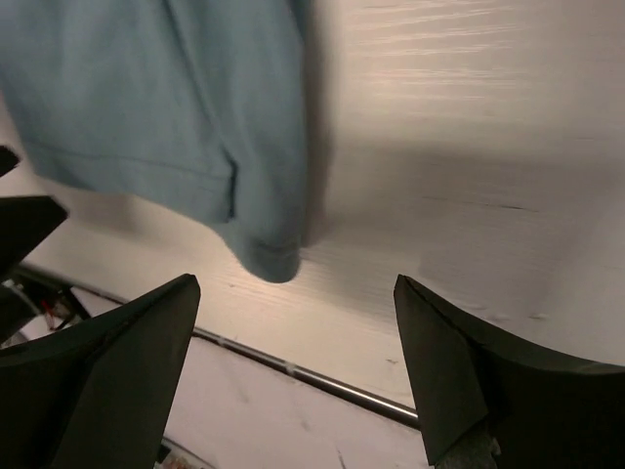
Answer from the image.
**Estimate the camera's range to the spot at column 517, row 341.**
About 8.4 centimetres

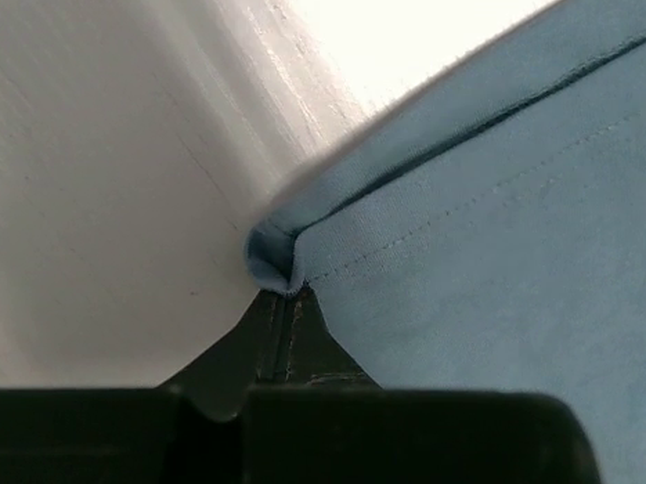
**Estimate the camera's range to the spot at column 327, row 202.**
About 13.8 centimetres

